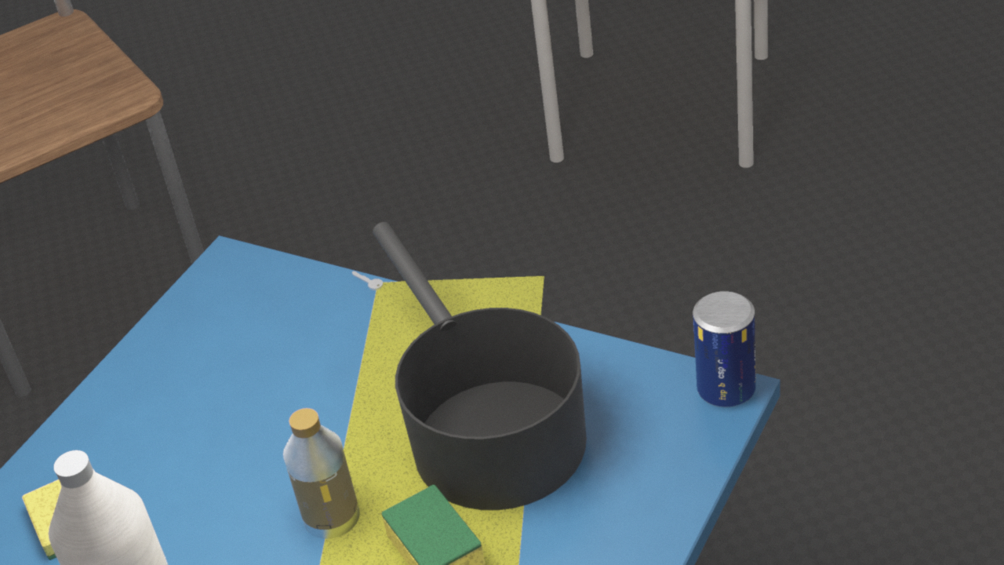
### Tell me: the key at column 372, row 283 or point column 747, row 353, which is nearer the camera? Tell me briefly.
Point column 747, row 353 is nearer the lens.

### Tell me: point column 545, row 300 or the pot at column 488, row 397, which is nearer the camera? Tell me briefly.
The pot at column 488, row 397 is nearer the lens.

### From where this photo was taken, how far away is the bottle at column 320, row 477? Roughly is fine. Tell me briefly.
Estimated at 1.6 m.

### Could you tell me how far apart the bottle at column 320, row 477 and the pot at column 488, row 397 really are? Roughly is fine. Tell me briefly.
About 0.3 m apart.

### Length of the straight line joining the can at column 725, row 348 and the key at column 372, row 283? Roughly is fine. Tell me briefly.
It comes to 0.5 m.

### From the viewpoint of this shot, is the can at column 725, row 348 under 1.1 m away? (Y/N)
N.

